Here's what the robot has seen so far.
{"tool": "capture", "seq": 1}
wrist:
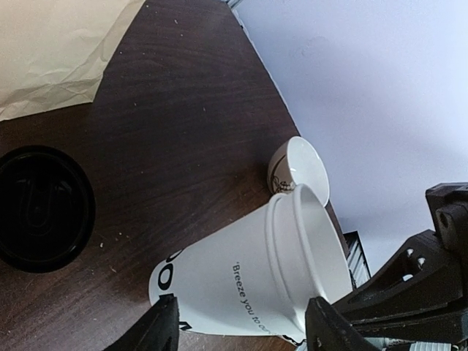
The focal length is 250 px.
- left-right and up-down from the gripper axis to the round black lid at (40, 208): 5.9 in left; 0.4 in up
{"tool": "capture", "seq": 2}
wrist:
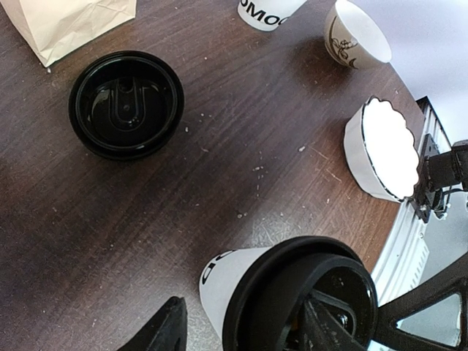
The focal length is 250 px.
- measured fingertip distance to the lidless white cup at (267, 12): 11.7 in
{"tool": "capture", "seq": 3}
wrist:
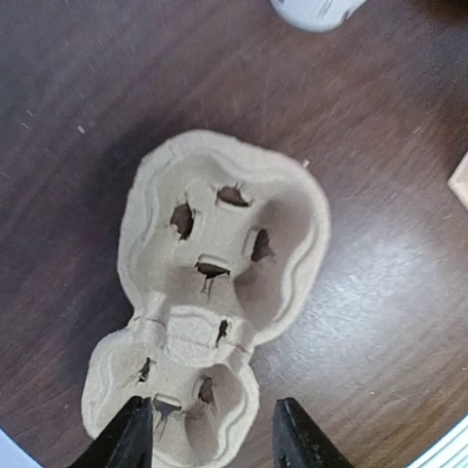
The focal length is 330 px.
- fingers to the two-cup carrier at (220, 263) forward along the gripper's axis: 4.9 in
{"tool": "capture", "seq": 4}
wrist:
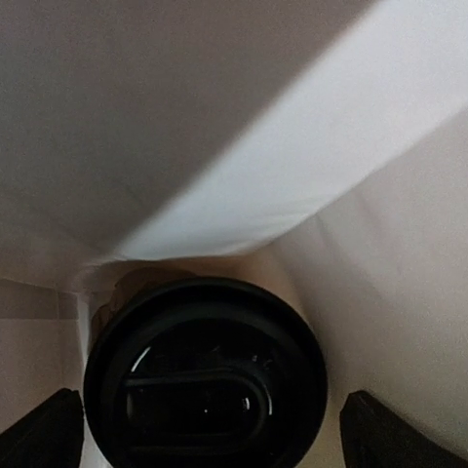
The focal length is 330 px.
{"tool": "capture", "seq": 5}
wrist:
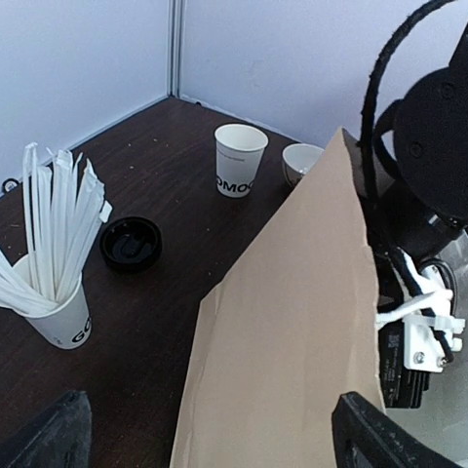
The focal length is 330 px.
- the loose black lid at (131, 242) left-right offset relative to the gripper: 4.7 in left
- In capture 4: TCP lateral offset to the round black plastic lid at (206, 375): 0.1 in left
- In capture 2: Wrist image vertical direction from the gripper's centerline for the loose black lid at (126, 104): Up
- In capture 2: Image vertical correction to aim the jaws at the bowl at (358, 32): Up
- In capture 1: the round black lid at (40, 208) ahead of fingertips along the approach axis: 2.2 in
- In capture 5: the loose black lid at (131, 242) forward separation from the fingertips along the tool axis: 14.6 in
